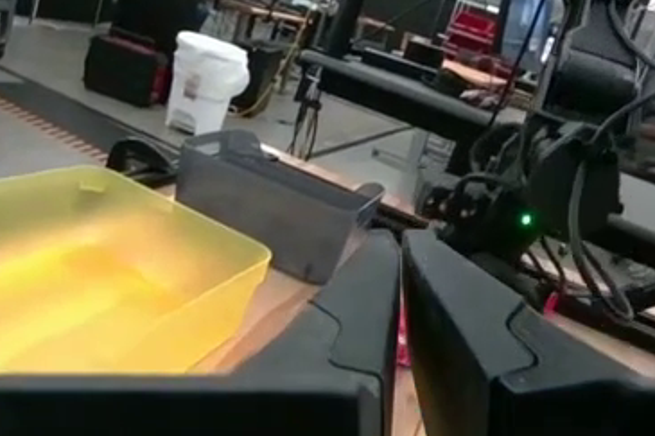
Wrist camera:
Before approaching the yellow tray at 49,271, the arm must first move 0.237 m to the left and 0.178 m down.
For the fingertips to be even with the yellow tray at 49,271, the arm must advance 0.282 m.
